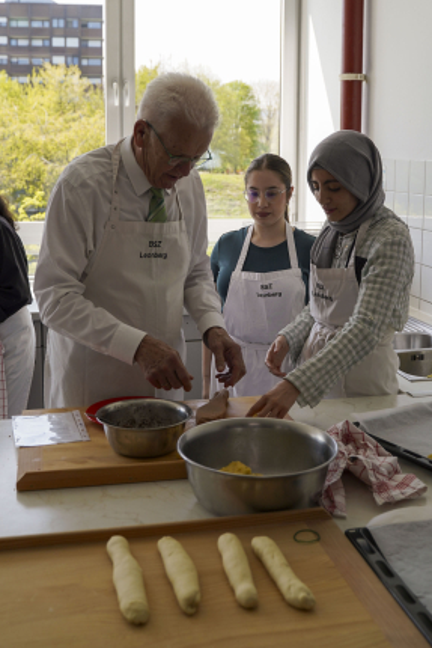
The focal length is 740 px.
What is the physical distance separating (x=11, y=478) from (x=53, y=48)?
3.10 meters

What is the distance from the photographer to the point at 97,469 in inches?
56.1

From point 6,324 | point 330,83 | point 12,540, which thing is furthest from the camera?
point 330,83

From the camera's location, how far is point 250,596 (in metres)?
1.03

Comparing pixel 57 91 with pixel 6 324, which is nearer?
pixel 6 324

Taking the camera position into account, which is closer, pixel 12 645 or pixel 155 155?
pixel 12 645

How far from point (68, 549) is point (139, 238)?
954 mm

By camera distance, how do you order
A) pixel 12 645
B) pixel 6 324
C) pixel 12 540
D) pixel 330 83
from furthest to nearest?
pixel 330 83
pixel 6 324
pixel 12 540
pixel 12 645

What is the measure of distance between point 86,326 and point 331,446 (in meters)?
0.71

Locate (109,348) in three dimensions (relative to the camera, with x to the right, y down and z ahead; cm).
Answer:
(-25, 6, 175)

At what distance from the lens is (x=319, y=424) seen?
173 centimetres

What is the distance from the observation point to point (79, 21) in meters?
3.93

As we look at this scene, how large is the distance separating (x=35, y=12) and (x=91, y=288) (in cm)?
256

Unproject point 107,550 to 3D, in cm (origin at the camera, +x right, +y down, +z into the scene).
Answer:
(-17, 35, 118)

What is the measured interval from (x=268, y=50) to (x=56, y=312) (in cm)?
297

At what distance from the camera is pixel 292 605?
104 cm

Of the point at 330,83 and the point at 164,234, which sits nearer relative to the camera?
the point at 164,234

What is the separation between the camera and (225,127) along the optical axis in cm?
422

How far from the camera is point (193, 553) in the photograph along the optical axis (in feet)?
3.87

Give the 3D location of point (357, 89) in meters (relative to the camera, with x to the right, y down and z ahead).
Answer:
(0.67, -1.10, 3.40)

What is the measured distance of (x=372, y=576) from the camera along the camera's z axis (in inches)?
43.7

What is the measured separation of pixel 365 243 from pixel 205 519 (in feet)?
3.00

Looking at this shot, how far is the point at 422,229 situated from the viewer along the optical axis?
120 inches
